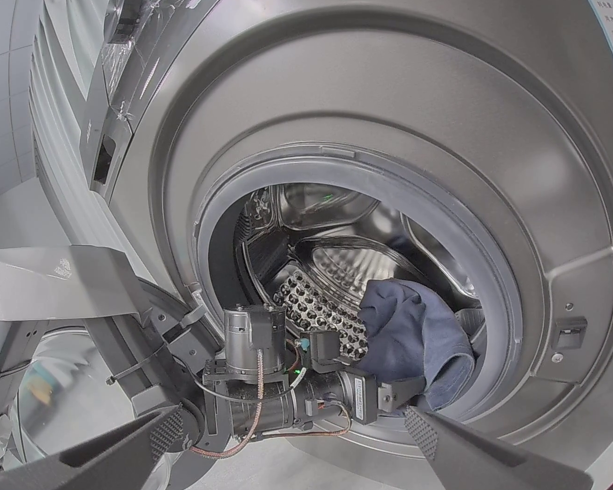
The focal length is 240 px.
1. Quick one: depth of point (309,148)? (in m) Answer in a sentence.
Measured from the camera, point (309,148) is 0.138 m away.
2. Quick one: depth of point (336,254)? (in m) Answer in a sentence.
Measured from the camera, point (336,254) is 0.541 m away.
3. Quick one: depth of point (339,479)? (in m) Answer in a sentence.
Measured from the camera, point (339,479) is 0.396 m away.
4. Quick one: depth of point (205,115)? (in m) Answer in a sentence.
Measured from the camera, point (205,115) is 0.162 m away.
5. Quick one: depth of point (142,249)? (in m) Answer in a sentence.
Measured from the camera, point (142,249) is 0.326 m away.
6. Quick one: depth of point (99,127)? (in m) Answer in a sentence.
Measured from the camera, point (99,127) is 0.212 m away.
7. What is the depth value of point (151,121)? (in m) Answer in a sentence.
The estimated depth of point (151,121) from the camera is 0.176 m.
8. Tell me how far it is between point (339,479) and point (205,115). (in m) Answer in a sentence.
The distance separating point (339,479) and point (205,115) is roughly 0.695 m.
